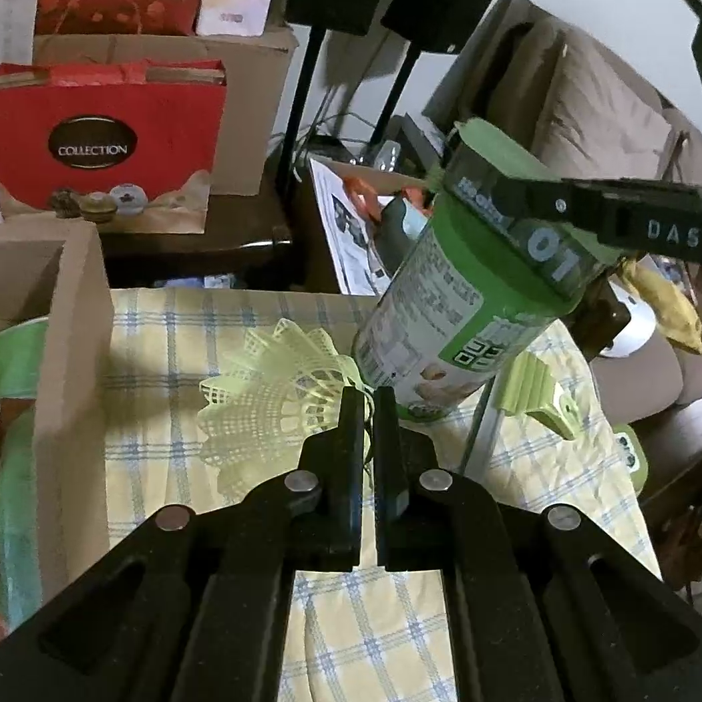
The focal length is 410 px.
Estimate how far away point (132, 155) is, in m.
0.421
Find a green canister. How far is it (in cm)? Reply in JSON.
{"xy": [467, 302], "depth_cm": 20.3}
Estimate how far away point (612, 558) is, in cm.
5.1
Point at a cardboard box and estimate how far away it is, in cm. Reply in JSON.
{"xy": [255, 64], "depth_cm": 47.0}
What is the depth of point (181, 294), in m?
0.279
